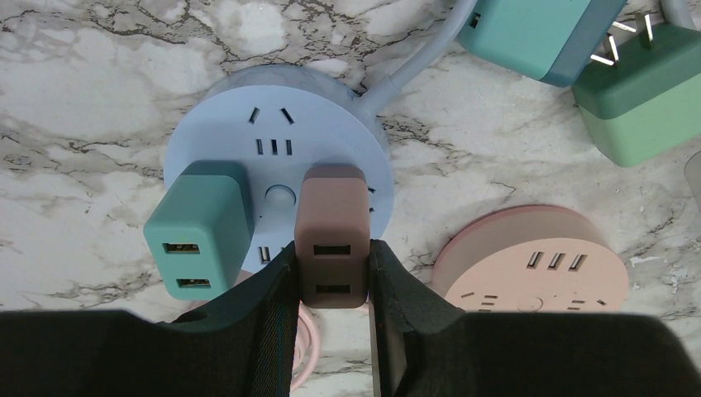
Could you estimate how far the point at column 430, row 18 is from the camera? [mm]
152

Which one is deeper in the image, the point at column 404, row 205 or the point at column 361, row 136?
point at column 404, row 205

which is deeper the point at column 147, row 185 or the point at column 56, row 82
point at column 147, row 185

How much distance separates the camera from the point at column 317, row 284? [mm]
126

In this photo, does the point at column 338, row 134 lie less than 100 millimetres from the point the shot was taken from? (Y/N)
N

